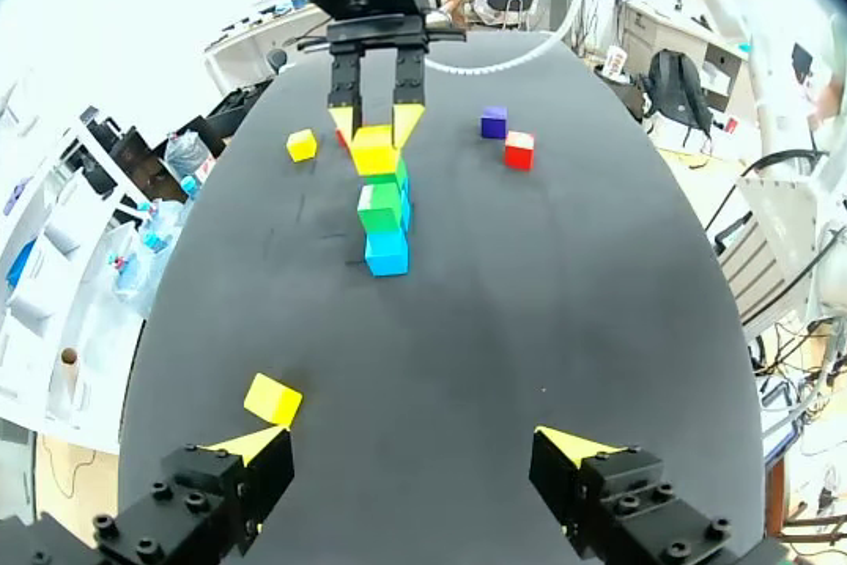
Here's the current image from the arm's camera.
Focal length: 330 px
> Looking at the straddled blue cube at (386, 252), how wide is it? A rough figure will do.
0.03 meters.
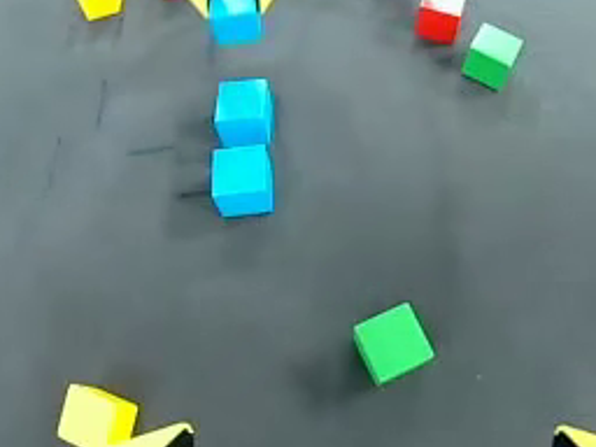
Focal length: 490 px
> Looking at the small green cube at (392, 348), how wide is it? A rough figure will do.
0.03 meters.
